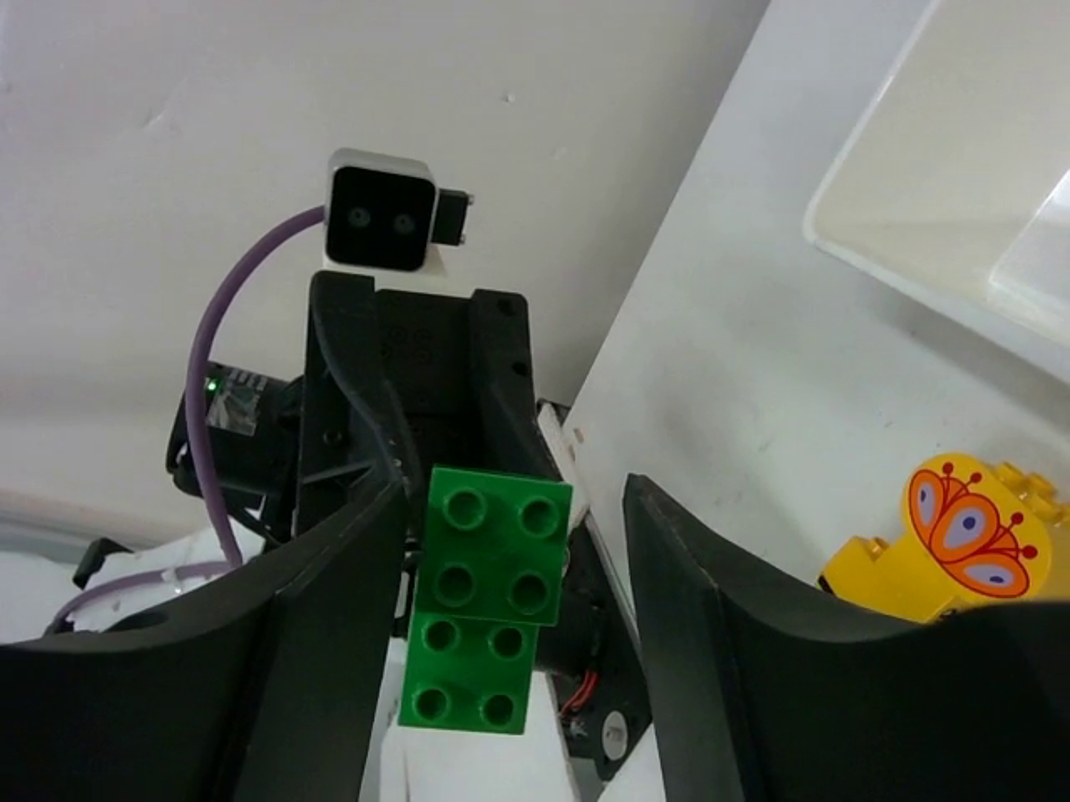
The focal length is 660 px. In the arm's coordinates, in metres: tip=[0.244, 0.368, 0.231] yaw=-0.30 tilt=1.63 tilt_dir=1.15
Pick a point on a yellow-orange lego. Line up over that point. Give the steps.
Yellow-orange lego: pixel (987, 538)
Going straight down, the gripper lands at: (514, 490)
Offset right in the picture ≈ 0.010 m
Offset up in the picture ≈ 0.038 m (as if seen from straight overhead; perspective puts the point's pixel below the landing spot)
Picture right, in the arm's axes = (cos(yaw), sin(yaw)) = (cos(-0.30), sin(-0.30)) = (0.955, -0.296)
Picture up, in the arm's axes = (-sin(yaw), cos(yaw)) = (0.296, 0.955)
Move = offset right * picture right + offset up * picture up = 0.010 * (0.955, -0.296) + 0.038 * (0.296, 0.955) = (0.021, 0.033) m
Target = tip + move = (0.244, 0.368) + (0.021, 0.033) = (0.265, 0.401) m
Length of the move = sqrt(0.021^2 + 0.033^2) = 0.039 m
Lined up before moving (within 0.02 m)? 0.039 >= 0.02, so no
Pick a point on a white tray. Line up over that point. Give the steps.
White tray: pixel (942, 199)
Going straight down, the gripper lands at: (514, 490)
Offset right in the picture ≈ 0.076 m
Offset up in the picture ≈ 0.154 m
Picture right, in the arm's axes = (cos(yaw), sin(yaw)) = (cos(-0.30), sin(-0.30)) = (0.955, -0.296)
Picture up, in the arm's axes = (-sin(yaw), cos(yaw)) = (0.296, 0.955)
Move = offset right * picture right + offset up * picture up = 0.076 * (0.955, -0.296) + 0.154 * (0.296, 0.955) = (0.118, 0.125) m
Target = tip + move = (0.244, 0.368) + (0.118, 0.125) = (0.362, 0.493) m
Length of the move = sqrt(0.118^2 + 0.125^2) = 0.172 m
Lined up before moving (within 0.02 m)? 0.172 >= 0.02, so no
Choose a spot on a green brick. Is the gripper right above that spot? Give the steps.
Green brick: pixel (470, 667)
Going straight down, the gripper lands at: (514, 490)
Offset right in the picture ≈ -0.028 m
Offset up in the picture ≈ -0.028 m
Picture right, in the arm's axes = (cos(yaw), sin(yaw)) = (cos(-0.30), sin(-0.30)) = (0.955, -0.296)
Picture up, in the arm's axes = (-sin(yaw), cos(yaw)) = (0.296, 0.955)
Move = offset right * picture right + offset up * picture up = -0.028 * (0.955, -0.296) + (-0.028) * (0.296, 0.955) = (-0.035, -0.018) m
Target = tip + move = (0.244, 0.368) + (-0.035, -0.018) = (0.209, 0.350) m
Length of the move = sqrt((-0.035)^2 + (-0.018)^2) = 0.039 m
Lined up (within 0.02 m)? 0.039 >= 0.02, so no
